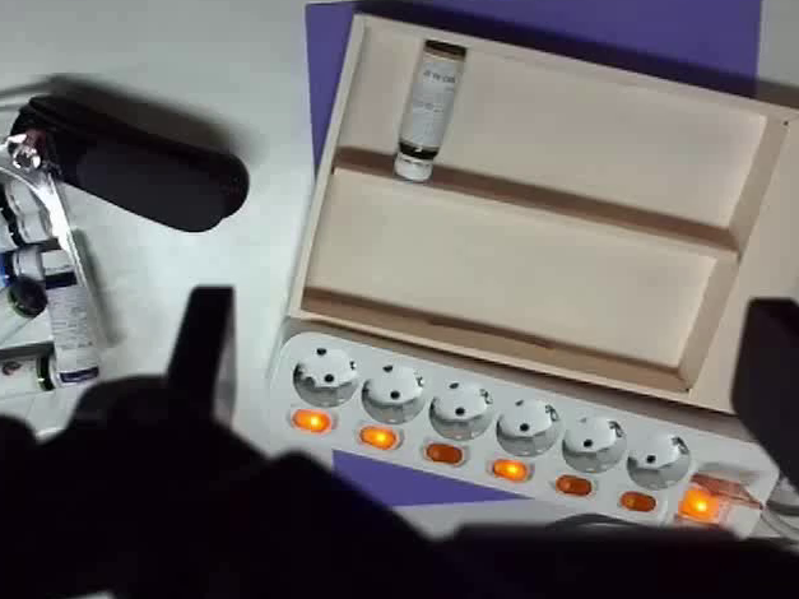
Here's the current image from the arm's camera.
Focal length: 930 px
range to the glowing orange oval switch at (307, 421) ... 22 in
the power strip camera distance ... 22 in
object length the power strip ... 12 in
